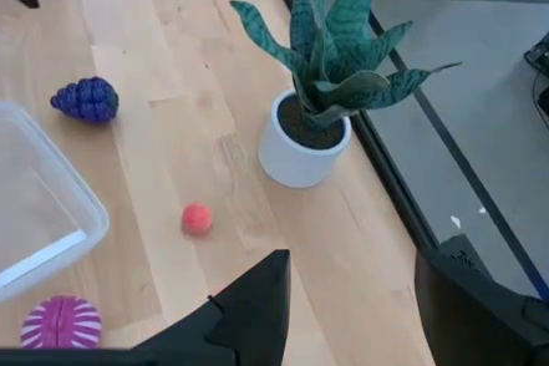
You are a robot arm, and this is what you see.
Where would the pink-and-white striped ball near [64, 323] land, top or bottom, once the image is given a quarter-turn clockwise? top
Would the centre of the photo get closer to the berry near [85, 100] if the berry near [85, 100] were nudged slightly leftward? no
